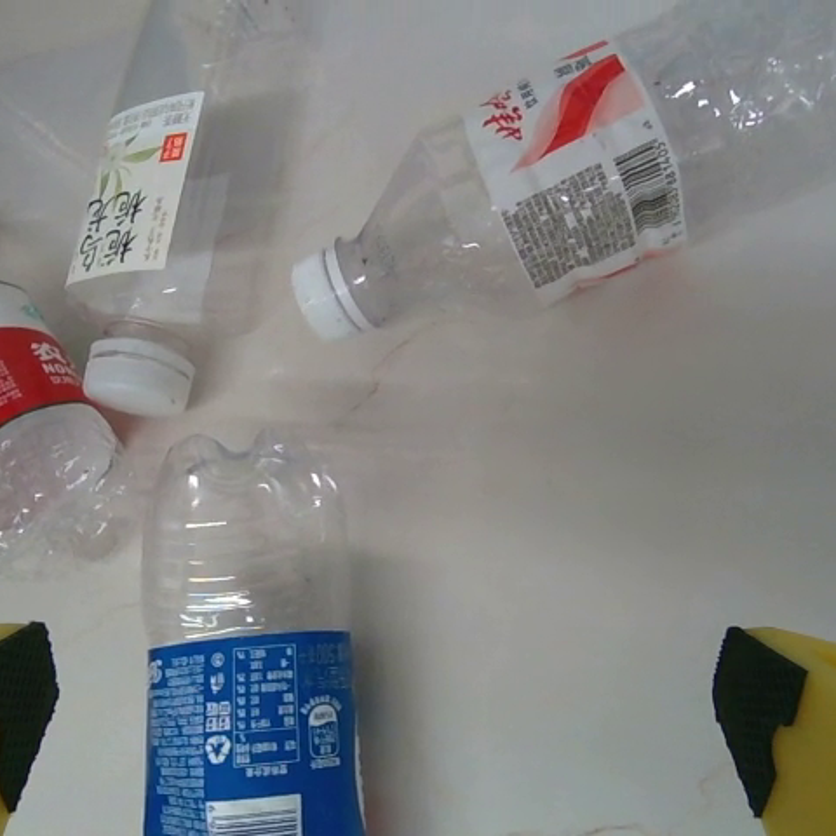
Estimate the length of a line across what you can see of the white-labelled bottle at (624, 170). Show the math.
Actual size ~ 6.2 cm
Endpoints: (571, 54), (661, 252)
Size in pixels = sqrt((661 - 571)**2 + (252 - 54)**2) = 217 px
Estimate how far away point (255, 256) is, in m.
0.302
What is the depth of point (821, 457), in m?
0.191
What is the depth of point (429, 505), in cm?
23.3
